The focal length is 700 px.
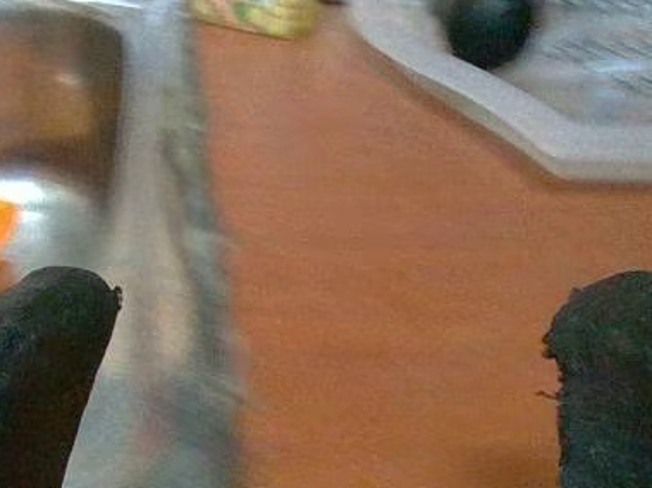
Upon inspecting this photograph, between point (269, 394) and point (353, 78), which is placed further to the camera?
point (353, 78)

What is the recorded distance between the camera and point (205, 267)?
20.9cm

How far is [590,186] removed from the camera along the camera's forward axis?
29.2cm

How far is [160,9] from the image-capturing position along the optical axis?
16.86 inches

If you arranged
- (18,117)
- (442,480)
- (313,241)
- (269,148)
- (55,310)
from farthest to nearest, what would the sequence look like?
(18,117) → (269,148) → (313,241) → (442,480) → (55,310)

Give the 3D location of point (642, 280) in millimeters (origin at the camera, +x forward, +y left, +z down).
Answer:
(90, -40, 5)

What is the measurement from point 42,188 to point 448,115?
0.29 meters

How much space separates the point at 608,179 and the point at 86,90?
308 millimetres

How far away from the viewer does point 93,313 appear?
93mm

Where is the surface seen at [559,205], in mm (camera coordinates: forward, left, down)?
(277, -91, -15)

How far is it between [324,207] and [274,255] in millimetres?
42

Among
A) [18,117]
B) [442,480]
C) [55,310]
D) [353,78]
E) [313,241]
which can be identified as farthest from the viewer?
[18,117]

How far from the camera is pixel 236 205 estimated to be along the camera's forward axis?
0.25 metres

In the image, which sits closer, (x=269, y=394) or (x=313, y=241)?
(x=269, y=394)

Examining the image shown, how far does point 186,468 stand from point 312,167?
167 millimetres

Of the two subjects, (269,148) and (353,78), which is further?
(353,78)

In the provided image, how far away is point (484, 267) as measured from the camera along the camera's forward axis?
0.23 m

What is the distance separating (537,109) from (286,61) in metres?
0.15

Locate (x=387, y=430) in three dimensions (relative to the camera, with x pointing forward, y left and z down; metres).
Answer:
(0.163, -0.014, 0.044)

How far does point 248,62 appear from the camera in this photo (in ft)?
1.27

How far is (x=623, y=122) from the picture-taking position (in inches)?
13.07

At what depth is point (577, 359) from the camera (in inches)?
3.69

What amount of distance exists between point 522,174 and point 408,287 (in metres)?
0.11
